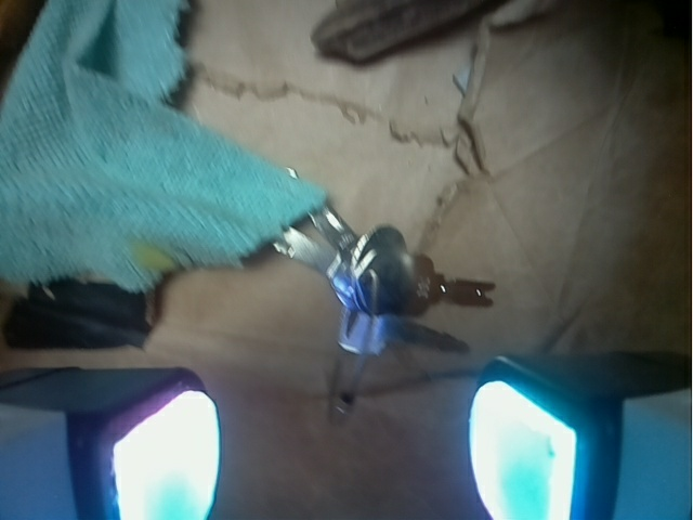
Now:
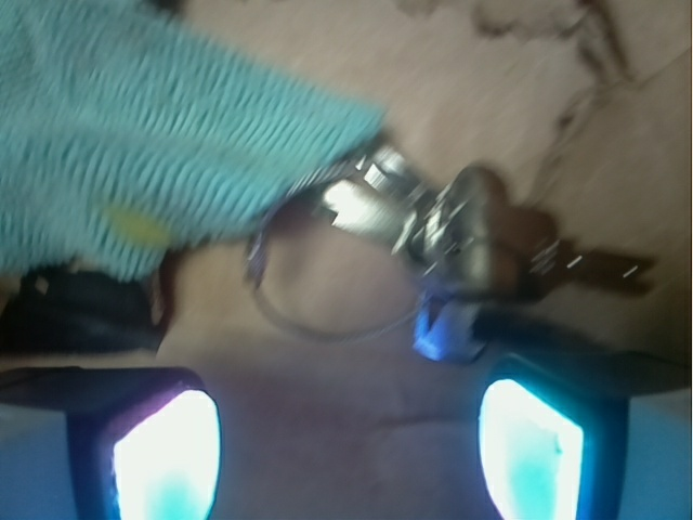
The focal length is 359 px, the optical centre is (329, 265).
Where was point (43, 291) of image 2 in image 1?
[53, 298]
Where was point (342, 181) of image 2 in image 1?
[295, 231]
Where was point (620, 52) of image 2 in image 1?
[481, 157]
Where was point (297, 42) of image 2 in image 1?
[271, 131]
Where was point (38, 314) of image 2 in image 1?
[41, 316]
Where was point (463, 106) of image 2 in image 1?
[379, 185]
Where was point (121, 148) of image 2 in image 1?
[152, 204]
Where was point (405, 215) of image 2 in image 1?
[335, 255]
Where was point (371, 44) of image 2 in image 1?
[322, 139]
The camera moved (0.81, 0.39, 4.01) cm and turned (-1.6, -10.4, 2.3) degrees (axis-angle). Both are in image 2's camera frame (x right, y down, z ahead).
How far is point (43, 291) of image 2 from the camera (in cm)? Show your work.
Same point in image 1: (53, 298)
Lens distortion: too large to triangulate
Estimated depth ~ 10.3 cm
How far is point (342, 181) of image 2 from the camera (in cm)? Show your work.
Same point in image 1: (295, 231)
Lens distortion: small
Without the rotation = (295, 231) rotated by (1.6, 10.4, -2.3) degrees = (359, 221)
Disparity in y = 221 - 181 = 40 px
Pixels from centre = 221 - 265 = -44 px
Depth = (focal length * move down - pixels from centre * move ahead) / disparity = (359 * 0.39 - (-44) * 4.01) / 40 = (140.01 - (-176.44)) / 40 = 316.45 / 40 = 7.9 cm
